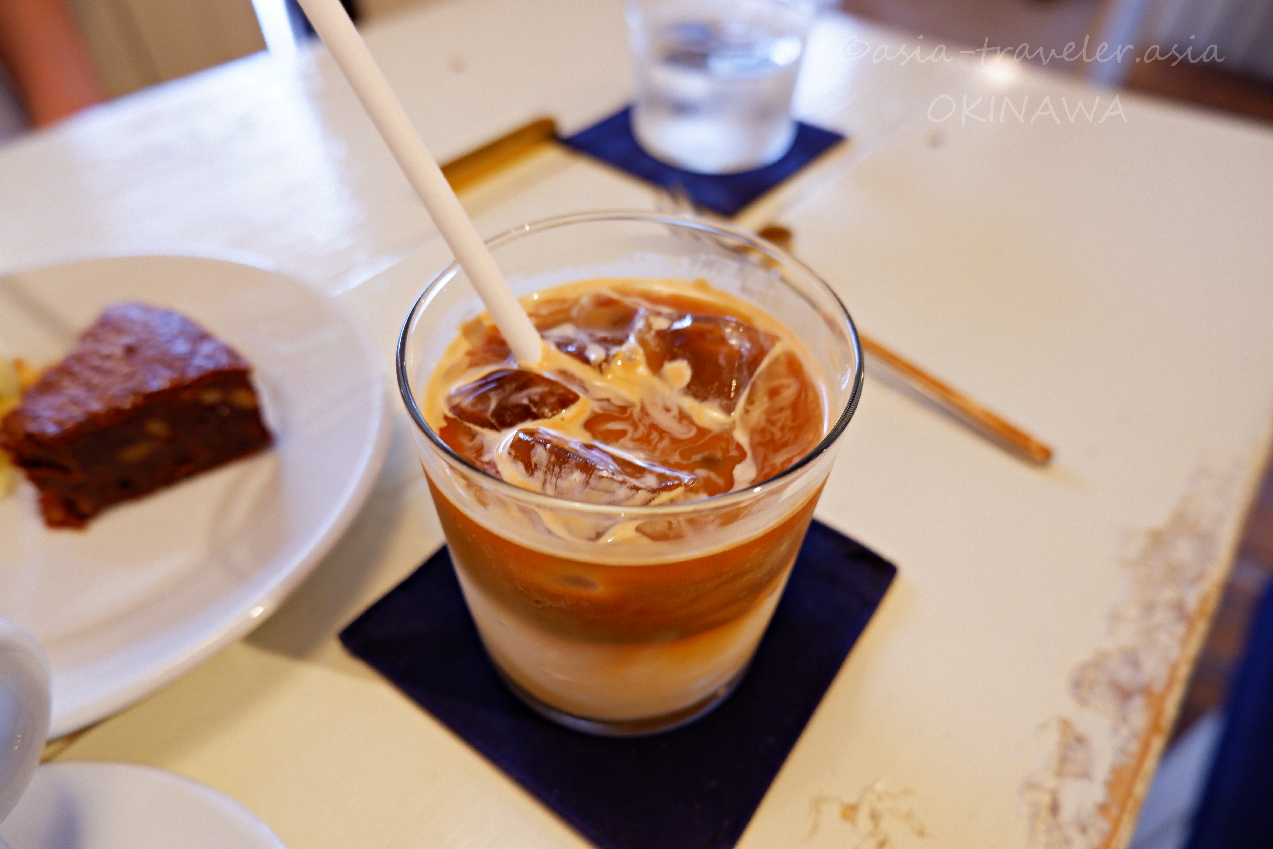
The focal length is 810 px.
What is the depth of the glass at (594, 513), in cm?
17.8
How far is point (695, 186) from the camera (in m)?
0.394
